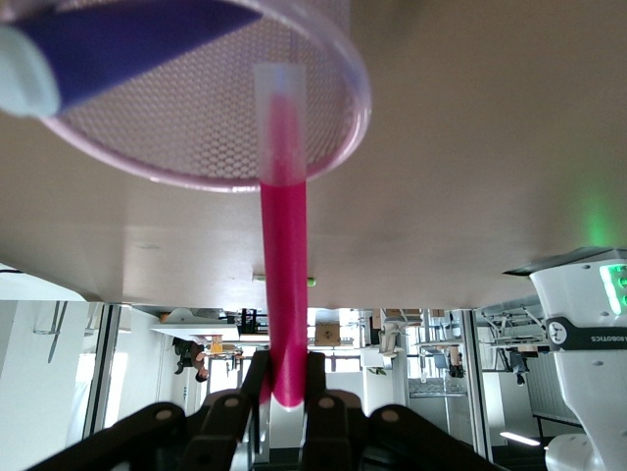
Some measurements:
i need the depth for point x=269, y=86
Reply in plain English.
It's roughly 0.111 m from the lens.
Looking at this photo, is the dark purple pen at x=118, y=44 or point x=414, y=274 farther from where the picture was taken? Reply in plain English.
It would be point x=414, y=274.
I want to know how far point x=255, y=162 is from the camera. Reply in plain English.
I'd say 0.137 m.
